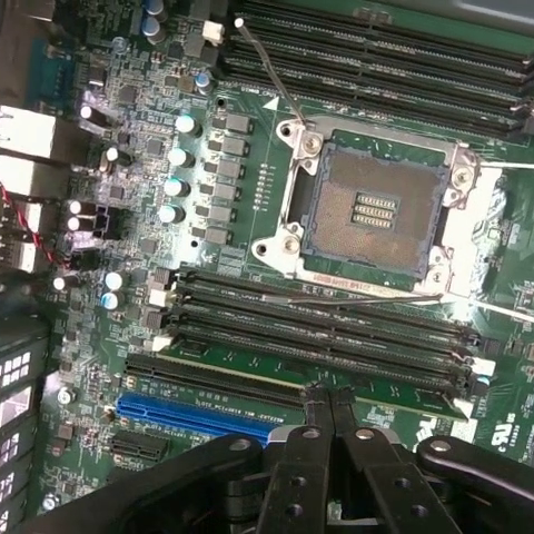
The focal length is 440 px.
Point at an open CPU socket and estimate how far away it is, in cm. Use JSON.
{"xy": [377, 210], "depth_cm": 20.5}
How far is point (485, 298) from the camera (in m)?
0.208
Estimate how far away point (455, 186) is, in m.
0.198
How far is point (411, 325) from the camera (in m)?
0.208
